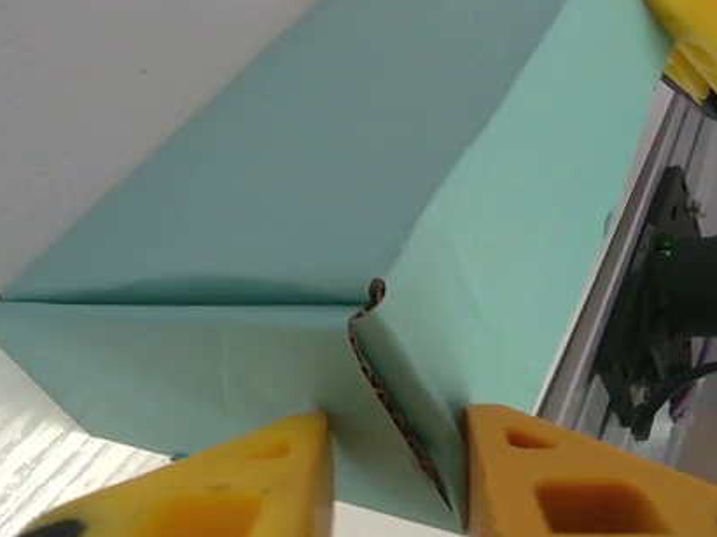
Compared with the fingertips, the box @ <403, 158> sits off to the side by 0.1 cm right.
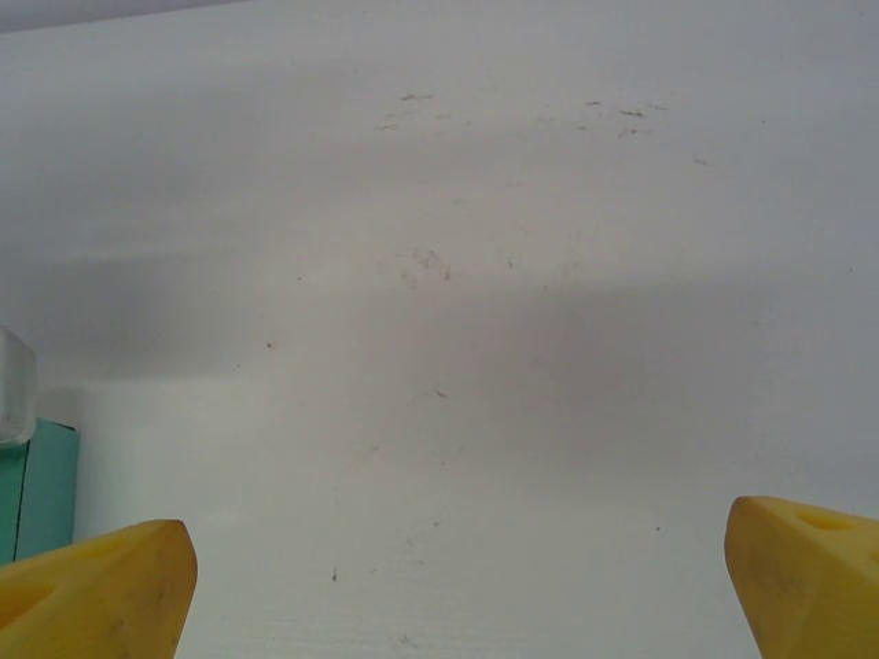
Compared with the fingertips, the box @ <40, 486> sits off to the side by 19.4 cm left.
